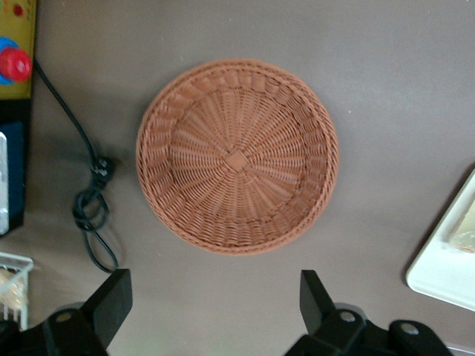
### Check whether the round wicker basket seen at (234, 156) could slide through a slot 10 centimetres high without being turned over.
Yes

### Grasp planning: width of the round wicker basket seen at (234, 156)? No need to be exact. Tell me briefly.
Best guess: 29 centimetres.

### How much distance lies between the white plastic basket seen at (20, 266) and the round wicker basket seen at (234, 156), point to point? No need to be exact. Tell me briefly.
Roughly 46 centimetres.

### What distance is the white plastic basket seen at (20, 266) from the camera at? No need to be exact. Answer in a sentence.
It's about 54 centimetres away.

